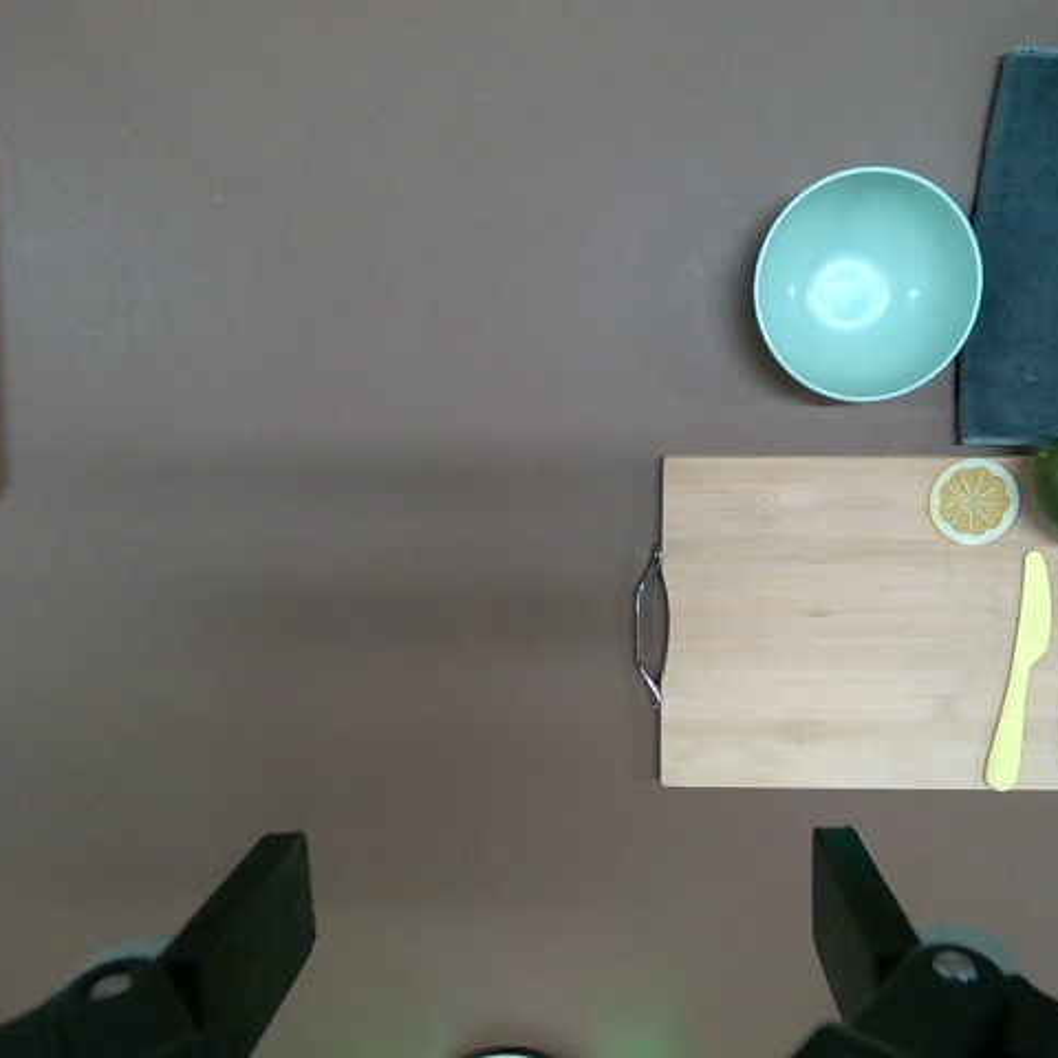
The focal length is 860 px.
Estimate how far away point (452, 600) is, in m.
0.597
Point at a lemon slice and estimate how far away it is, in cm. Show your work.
Position in the image: (975, 501)
Edges: (929, 501), (1019, 501)
Size in the image = 1019 − 929 = 90 px
Real size ≈ 5.9 cm
Depth = focal length × real size / size in the image = 860 × 5.9 / 90 = 56.4 cm
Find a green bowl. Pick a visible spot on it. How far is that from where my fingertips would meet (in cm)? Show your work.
Where the fingertips would meet: pixel (563, 843), depth ≈ 16.4 cm
Green bowl: pixel (867, 285), depth ≈ 54.2 cm
Ahead = object depth − fingertip depth = 54.2 − 16.4 = 37.8 cm
Right of the fingertips ≈ 16.8 cm
Down from the fingertips ≈ -21.7 cm
Straight-line distance = √(ahead² + right² + down²) = √(37.8² + 16.8² + (-21.7)²) = 46.7 cm
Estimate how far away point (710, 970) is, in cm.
64.6
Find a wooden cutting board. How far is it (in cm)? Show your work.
Position in the image: (838, 655)
Edges: (904, 788), (907, 459)
Size in the image = √((907 − 904)² + (788 − 459)²) = 329 px
Real size ≈ 23.5 cm
Depth = focal length × real size / size in the image = 860 × 23.5 / 329 = 61.4 cm
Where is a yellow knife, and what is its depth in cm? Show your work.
Position in the image: (1034, 618)
Edges: (1001, 790), (1044, 558)
Size in the image = √((1044 − 1001)² + (790 − 558)²) = 236 px
Real size ≈ 16.8 cm
Depth = focal length × real size / size in the image = 860 × 16.8 / 236 = 61.2 cm
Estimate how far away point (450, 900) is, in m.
0.642
